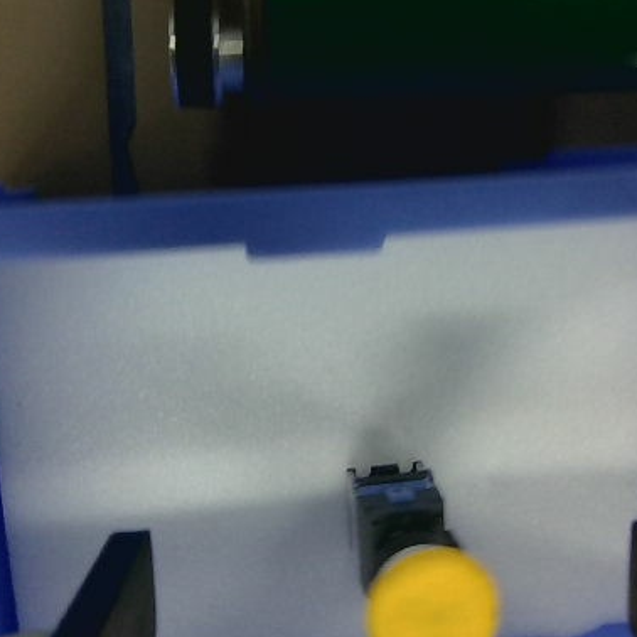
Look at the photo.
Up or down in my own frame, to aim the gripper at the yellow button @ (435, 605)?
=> Down
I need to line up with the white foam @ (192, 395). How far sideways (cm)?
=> Left by 6.3 centimeters
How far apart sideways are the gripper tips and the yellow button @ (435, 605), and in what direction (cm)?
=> Right by 1.9 centimeters
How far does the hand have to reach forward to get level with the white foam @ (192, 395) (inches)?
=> About 5.0 inches
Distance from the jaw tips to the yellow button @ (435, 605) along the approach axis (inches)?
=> About 2.5 inches
